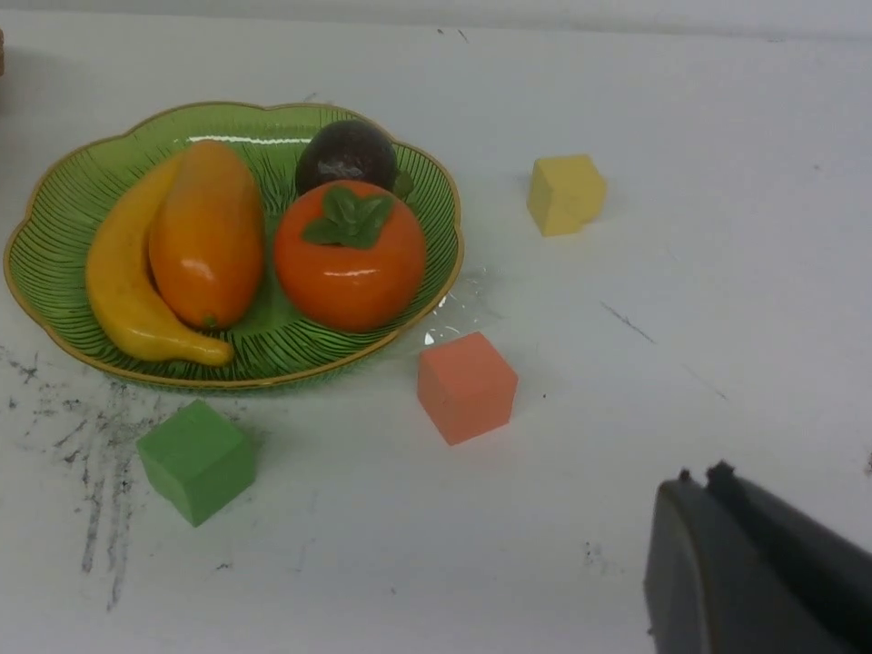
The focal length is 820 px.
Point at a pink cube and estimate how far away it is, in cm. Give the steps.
Position in the image: (469, 380)
Endpoints: (449, 341), (486, 431)
Apparent span = sqrt((486 - 449)^2 + (431 - 341)^2) = 97 px
Real span: about 4.9 cm
Depth = focal length * real span / apparent span = 820 * 4.9 / 97 = 41.4 cm
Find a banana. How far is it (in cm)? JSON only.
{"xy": [142, 325], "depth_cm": 42.4}
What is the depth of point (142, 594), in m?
0.355
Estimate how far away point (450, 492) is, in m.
0.393
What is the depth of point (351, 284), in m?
0.421
